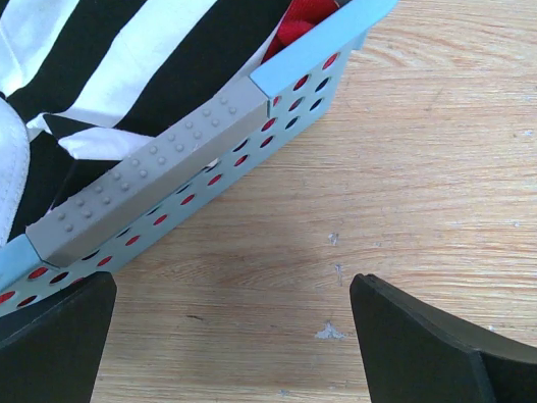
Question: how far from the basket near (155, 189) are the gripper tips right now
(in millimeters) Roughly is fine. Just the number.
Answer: 45

